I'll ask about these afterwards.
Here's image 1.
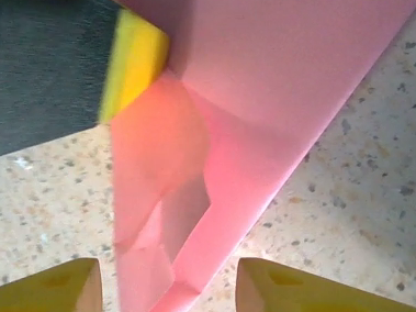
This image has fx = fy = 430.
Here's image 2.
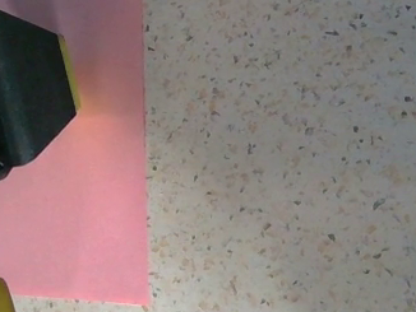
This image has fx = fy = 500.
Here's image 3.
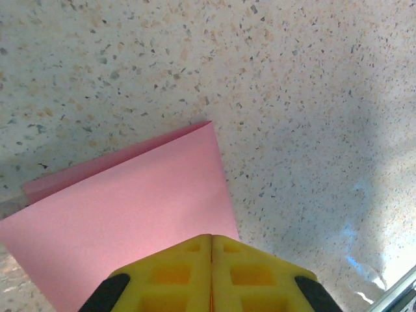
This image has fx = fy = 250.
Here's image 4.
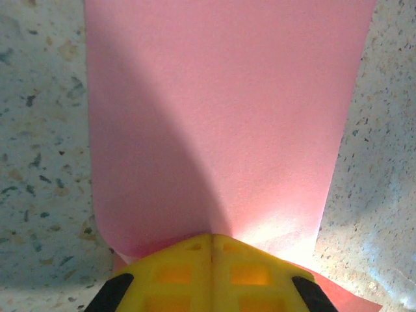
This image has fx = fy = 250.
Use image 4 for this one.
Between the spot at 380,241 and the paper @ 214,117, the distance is 0.16 meters.
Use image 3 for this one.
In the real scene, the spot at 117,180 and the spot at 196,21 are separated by 0.09 meters, point to point.
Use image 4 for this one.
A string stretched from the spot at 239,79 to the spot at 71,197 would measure 0.06 meters.
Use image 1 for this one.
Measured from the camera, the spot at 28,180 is 0.19 meters away.
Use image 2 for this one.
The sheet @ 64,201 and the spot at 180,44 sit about 0.10 meters from each other.
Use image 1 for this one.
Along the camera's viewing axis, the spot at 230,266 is 0.15 meters out.
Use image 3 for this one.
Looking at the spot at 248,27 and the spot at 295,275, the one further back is the spot at 248,27.
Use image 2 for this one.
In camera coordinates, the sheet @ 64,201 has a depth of 0.25 meters.
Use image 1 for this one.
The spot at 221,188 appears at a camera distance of 0.15 meters.
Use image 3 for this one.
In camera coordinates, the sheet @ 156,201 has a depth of 0.13 meters.
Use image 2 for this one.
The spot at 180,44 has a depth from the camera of 0.22 meters.
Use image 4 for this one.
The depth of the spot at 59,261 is 0.07 meters.
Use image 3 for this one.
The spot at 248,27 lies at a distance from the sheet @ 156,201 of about 0.11 meters.
